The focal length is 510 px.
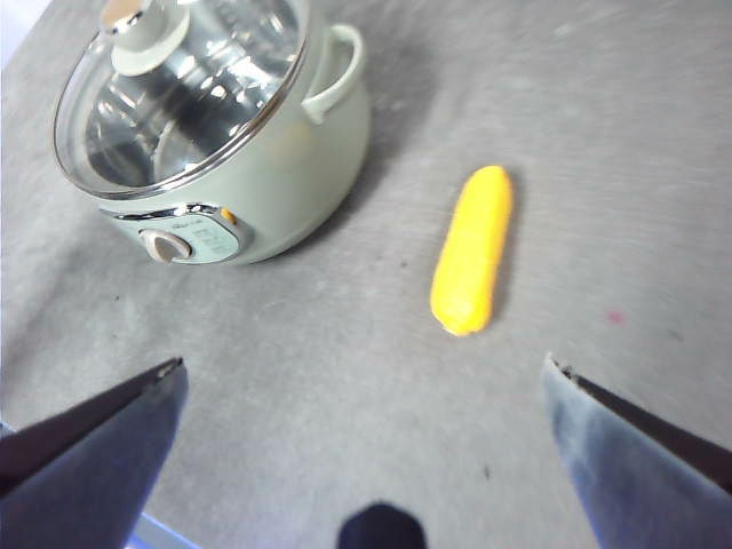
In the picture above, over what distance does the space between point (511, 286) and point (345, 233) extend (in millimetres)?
151

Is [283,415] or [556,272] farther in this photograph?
[283,415]

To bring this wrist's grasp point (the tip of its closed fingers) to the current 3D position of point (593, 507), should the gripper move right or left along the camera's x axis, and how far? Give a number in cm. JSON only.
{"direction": "right", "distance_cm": 4.5}

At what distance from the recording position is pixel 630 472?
9.5cm

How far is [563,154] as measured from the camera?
406mm

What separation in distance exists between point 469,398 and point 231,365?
0.666ft

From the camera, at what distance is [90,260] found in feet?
1.804

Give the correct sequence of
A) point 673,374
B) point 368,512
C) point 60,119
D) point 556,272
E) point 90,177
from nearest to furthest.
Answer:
point 673,374 → point 368,512 → point 556,272 → point 90,177 → point 60,119

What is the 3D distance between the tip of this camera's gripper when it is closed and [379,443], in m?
0.261

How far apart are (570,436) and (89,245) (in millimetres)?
571

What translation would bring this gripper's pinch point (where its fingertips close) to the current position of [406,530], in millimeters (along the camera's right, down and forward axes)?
(19, 137, 212)

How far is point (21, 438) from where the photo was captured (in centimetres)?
8.6

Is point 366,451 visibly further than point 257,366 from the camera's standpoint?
No

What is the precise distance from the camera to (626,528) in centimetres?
9.7

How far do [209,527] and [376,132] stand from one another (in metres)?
0.359

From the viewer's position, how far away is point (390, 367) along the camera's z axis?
38.8 cm

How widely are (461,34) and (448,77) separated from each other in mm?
50

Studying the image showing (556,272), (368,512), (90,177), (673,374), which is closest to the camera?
(673,374)

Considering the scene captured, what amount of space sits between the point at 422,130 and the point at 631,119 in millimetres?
168

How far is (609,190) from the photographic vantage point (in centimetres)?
38.0

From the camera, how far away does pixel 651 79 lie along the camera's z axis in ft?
1.324

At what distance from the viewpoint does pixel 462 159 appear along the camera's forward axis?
17.24 inches

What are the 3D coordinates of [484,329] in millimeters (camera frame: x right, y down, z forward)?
(79, 42, 375)

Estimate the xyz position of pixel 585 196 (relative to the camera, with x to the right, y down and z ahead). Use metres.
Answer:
(0.156, -0.057, 0.386)

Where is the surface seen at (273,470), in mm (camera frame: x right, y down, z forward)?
(-76, 148, 387)

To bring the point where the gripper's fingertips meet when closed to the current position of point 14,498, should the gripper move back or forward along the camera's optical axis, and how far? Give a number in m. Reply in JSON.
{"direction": "back", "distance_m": 0.054}

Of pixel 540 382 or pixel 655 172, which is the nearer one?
pixel 540 382
